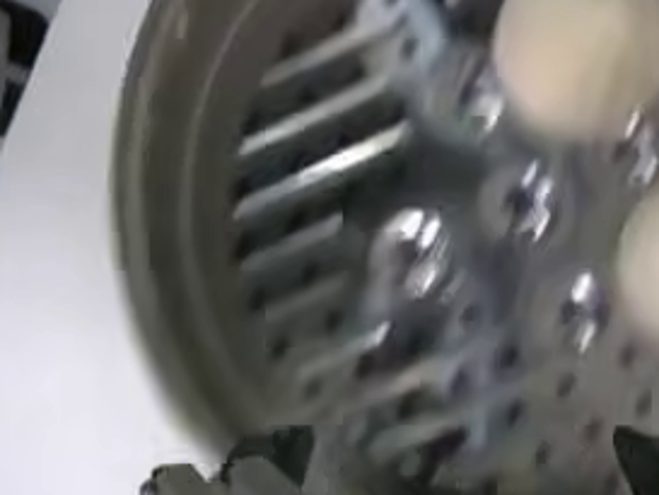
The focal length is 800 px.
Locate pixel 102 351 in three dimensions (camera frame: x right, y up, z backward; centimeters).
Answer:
(-13.5, -6.3, -50.2)

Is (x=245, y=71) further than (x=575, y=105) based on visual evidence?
Yes

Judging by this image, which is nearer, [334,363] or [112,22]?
[334,363]

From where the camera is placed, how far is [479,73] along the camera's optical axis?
1.119ft

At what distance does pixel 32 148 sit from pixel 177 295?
24.7 centimetres

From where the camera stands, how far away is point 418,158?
34.2 cm

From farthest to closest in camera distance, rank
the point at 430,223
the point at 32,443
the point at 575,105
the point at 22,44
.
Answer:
1. the point at 22,44
2. the point at 32,443
3. the point at 430,223
4. the point at 575,105

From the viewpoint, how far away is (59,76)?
51.8cm

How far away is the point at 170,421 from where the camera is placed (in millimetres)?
495

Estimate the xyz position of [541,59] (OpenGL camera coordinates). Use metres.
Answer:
(0.084, 0.074, -0.307)

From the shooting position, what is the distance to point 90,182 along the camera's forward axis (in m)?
0.51

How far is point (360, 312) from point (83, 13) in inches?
11.70

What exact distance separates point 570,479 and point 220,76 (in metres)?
0.23

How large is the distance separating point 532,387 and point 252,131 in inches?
6.38

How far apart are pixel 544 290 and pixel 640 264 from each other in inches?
1.73

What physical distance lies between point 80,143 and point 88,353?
128 millimetres

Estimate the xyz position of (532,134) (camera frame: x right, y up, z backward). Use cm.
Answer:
(8.8, 4.9, -34.0)

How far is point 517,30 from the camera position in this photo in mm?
314

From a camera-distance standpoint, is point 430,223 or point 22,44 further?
point 22,44

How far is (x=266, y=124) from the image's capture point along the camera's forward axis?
1.136 feet

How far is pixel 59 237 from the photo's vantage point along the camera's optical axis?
51.0 cm

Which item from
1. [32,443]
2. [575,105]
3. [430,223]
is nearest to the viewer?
[575,105]

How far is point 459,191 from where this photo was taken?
1.118 ft
